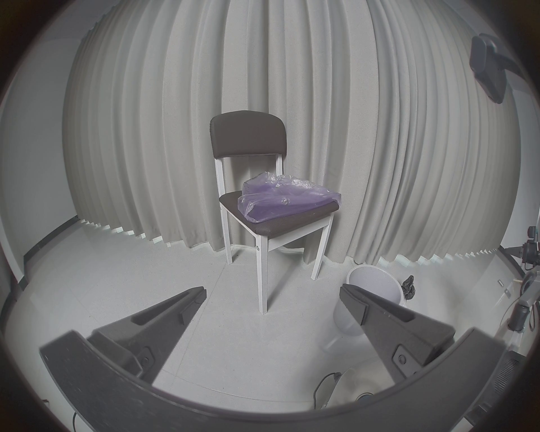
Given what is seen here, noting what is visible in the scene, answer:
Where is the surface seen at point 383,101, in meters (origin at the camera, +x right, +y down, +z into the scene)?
(0.523, -0.528, 0.446)

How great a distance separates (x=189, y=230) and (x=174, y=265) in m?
0.245

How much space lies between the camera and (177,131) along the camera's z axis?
2.020ft

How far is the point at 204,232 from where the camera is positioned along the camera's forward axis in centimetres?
93.2

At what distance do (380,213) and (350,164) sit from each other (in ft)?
1.014

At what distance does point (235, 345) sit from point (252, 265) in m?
0.450

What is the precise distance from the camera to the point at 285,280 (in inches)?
28.86

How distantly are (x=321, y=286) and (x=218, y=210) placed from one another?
712 millimetres

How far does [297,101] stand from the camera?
0.567 meters

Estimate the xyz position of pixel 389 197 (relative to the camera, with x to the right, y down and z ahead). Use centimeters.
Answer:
(61.3, -9.9, 61.3)

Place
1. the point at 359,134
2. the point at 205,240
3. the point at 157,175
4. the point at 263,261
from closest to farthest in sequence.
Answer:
1. the point at 263,261
2. the point at 359,134
3. the point at 157,175
4. the point at 205,240

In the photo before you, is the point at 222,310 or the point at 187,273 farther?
the point at 187,273

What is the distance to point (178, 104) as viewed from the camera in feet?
1.784

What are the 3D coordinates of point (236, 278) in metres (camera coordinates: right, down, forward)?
(-0.179, 0.334, 0.732)

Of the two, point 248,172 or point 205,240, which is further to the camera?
point 205,240

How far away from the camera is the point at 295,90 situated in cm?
54.6

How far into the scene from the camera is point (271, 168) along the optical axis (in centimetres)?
80.2

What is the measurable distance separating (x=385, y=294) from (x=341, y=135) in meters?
0.708

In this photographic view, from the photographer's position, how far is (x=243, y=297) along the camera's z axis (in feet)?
2.072

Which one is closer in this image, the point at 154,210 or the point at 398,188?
the point at 398,188

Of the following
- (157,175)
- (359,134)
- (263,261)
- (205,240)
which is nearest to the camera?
(263,261)

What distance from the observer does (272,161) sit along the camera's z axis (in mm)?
781

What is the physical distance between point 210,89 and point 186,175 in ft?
1.552
